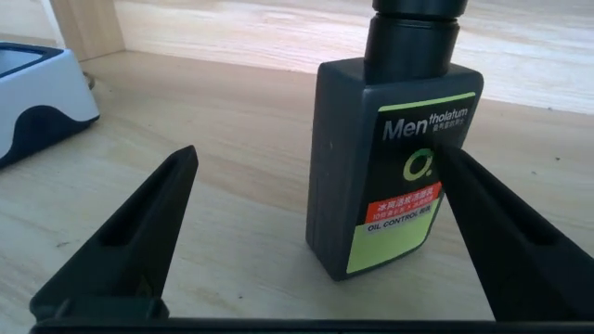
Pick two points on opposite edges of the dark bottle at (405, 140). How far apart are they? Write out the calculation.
Real size ~ 6.3 cm
Endpoints: (313, 134), (461, 144)
Size in pixels = sqrt((461 - 313)**2 + (144 - 134)**2) = 148 px
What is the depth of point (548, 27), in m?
0.315
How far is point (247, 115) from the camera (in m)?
0.314
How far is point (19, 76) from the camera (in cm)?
21.7
